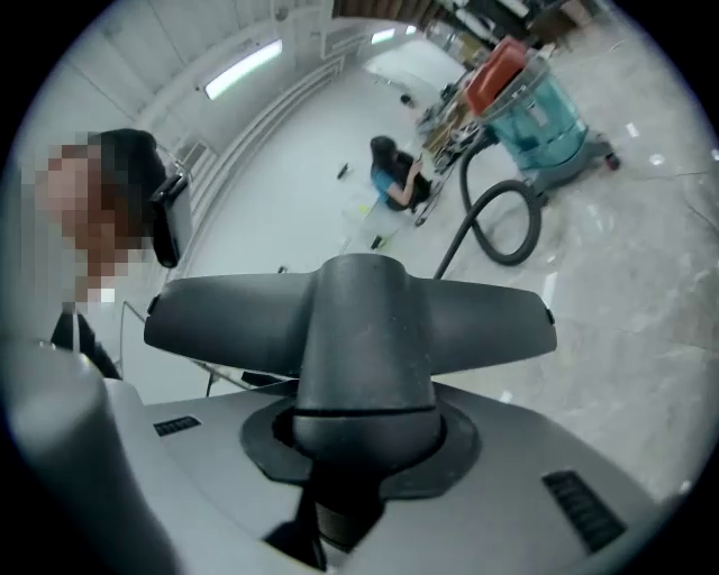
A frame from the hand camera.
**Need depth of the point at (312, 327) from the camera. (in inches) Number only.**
3.2

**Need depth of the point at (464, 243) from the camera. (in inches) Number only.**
28.0

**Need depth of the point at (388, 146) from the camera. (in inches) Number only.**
40.7

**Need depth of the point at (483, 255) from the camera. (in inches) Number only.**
22.5

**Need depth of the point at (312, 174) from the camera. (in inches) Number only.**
88.1

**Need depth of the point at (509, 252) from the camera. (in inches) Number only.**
18.2

